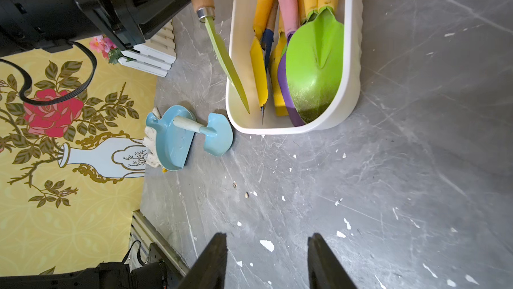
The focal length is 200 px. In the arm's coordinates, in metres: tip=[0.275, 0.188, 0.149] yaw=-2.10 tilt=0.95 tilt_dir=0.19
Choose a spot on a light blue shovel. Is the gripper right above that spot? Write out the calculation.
Light blue shovel: at (217, 137)
Spot straight below the gripper: (361, 208)
Gap right in the picture ≈ -0.253 m
Gap up in the picture ≈ 0.095 m
Picture right, in the arm's axes = (cos(yaw), sin(yaw)) = (cos(-2.10), sin(-2.10)) = (-0.505, -0.863)
Picture up, in the arm's axes = (-sin(yaw), cos(yaw)) = (0.863, -0.505)
Move = gap right · picture right + gap up · picture up = -0.253 · (-0.505, -0.863) + 0.095 · (0.863, -0.505) = (0.210, 0.170) m
New position = tip + move = (0.275, 0.188) + (0.210, 0.170) = (0.485, 0.358) m
Length of the move = √(0.210² + 0.170²) = 0.270 m
Lined up (within 0.02 m)? 0.270 ≥ 0.02, so no
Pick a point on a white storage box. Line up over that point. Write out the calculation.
White storage box: at (355, 48)
Spot straight below the gripper: (361, 208)
Gap right in the picture ≈ 0.023 m (measured parallel to the ground, though from here the point appears left of the landing spot)
Gap up in the picture ≈ 0.134 m
Picture right, in the arm's axes = (cos(yaw), sin(yaw)) = (cos(-2.10), sin(-2.10)) = (-0.505, -0.863)
Picture up, in the arm's axes = (-sin(yaw), cos(yaw)) = (0.863, -0.505)
Move = gap right · picture right + gap up · picture up = 0.023 · (-0.505, -0.863) + 0.134 · (0.863, -0.505) = (0.104, -0.088) m
New position = tip + move = (0.275, 0.188) + (0.104, -0.088) = (0.379, 0.100) m
Length of the move = √(0.104² + (-0.088)²) = 0.136 m
Lined up before moving (within 0.02 m)? 0.136 ≥ 0.02, so no
